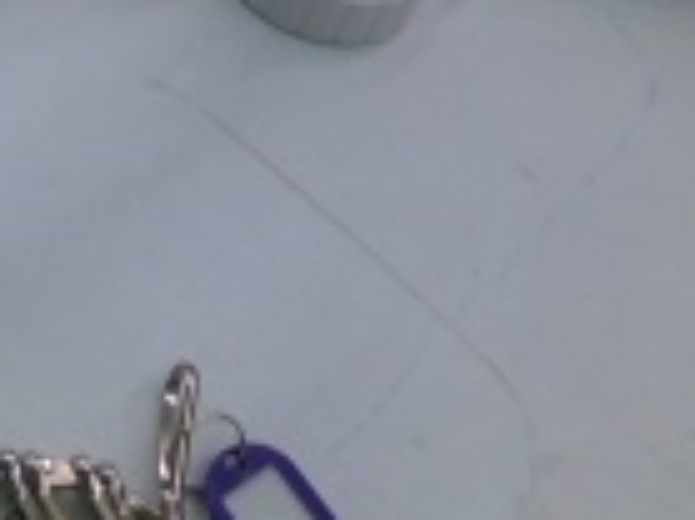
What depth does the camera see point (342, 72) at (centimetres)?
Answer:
Around 29.6 centimetres
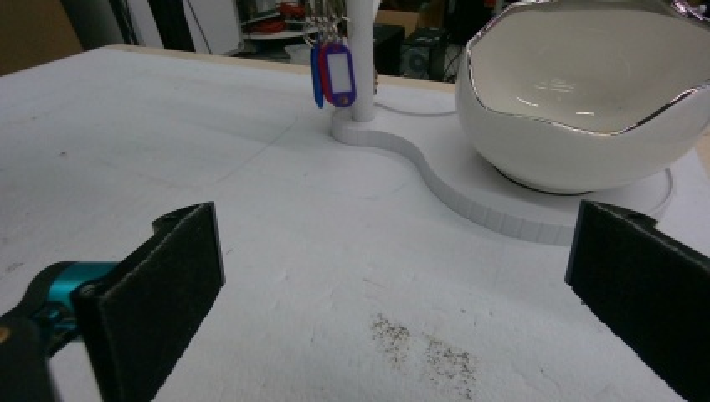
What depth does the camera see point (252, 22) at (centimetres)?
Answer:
Around 277.5 centimetres
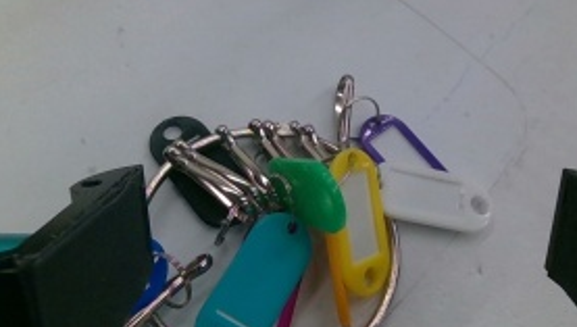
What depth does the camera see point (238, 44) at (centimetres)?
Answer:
Around 18.7 centimetres
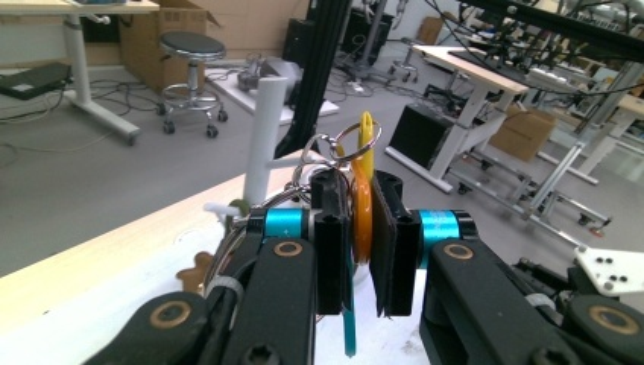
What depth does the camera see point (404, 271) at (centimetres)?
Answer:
Around 8.0 centimetres
